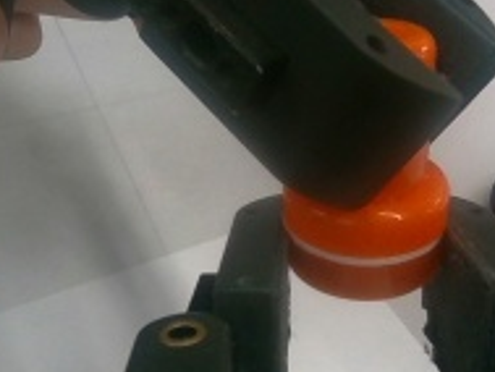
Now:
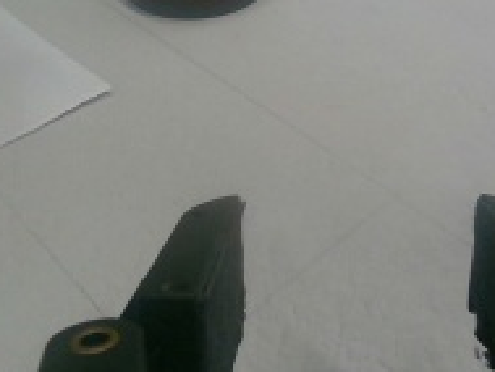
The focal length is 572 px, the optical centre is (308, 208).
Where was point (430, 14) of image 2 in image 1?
out of view
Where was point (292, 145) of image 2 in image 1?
out of view
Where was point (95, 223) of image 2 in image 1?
out of view
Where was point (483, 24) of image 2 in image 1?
out of view
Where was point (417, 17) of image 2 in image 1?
out of view
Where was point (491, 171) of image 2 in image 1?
out of view
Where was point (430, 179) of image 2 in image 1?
out of view
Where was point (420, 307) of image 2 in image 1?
out of view
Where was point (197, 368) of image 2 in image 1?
on the gripper
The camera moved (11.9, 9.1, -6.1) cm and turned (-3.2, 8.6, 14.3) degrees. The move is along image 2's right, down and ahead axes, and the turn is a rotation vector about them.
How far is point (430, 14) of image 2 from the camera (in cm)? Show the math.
In image 1: out of view, so can't triangulate
Estimated depth ~ 26.4 cm
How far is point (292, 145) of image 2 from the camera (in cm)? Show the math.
In image 1: out of view, so can't triangulate
Estimated depth ~ 20.0 cm
